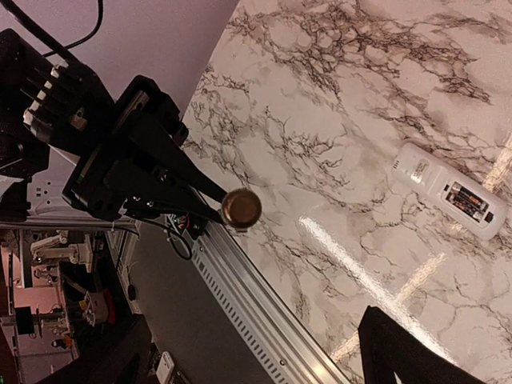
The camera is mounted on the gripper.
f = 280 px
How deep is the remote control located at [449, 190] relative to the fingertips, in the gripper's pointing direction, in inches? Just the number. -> 5.8
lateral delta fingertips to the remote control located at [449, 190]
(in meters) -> 0.204 to the right
